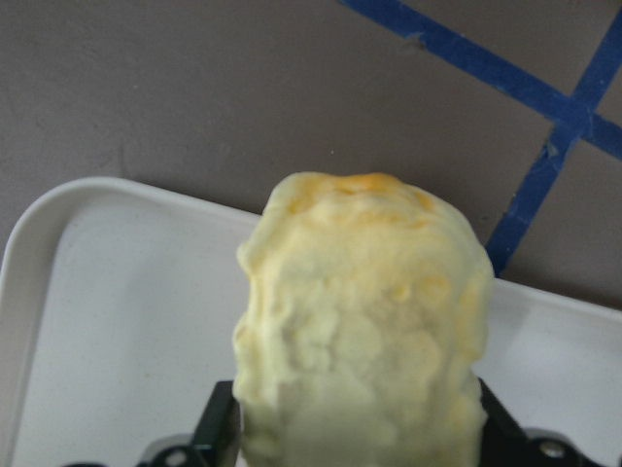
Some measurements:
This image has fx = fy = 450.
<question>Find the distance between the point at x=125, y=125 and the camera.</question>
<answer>approximately 15.6 centimetres</answer>
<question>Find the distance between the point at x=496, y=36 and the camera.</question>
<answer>approximately 15.1 centimetres</answer>
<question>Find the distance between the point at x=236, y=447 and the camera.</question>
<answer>approximately 12.0 centimetres</answer>
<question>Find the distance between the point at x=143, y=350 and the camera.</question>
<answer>approximately 15.8 centimetres</answer>
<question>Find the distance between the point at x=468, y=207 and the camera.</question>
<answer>approximately 15.5 centimetres</answer>
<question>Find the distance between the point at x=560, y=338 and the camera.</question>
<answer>approximately 15.2 centimetres</answer>
